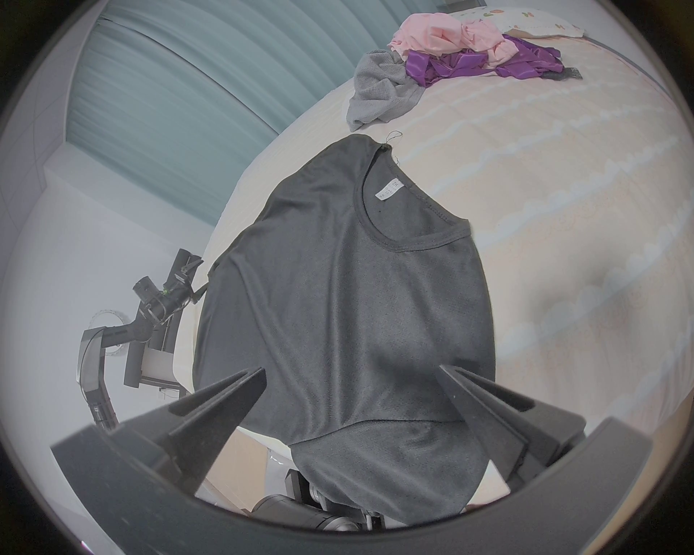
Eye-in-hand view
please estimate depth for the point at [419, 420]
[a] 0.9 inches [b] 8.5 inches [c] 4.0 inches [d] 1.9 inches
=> [c] 4.0 inches
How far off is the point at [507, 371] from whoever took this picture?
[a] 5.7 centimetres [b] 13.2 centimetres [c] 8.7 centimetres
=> [c] 8.7 centimetres
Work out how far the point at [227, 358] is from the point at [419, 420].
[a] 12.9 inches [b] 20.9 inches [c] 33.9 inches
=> [a] 12.9 inches
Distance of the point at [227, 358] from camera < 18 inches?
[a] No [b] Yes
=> [b] Yes
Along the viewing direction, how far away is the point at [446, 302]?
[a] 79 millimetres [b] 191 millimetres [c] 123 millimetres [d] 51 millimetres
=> [c] 123 millimetres
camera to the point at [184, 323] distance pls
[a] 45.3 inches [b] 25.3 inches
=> [b] 25.3 inches
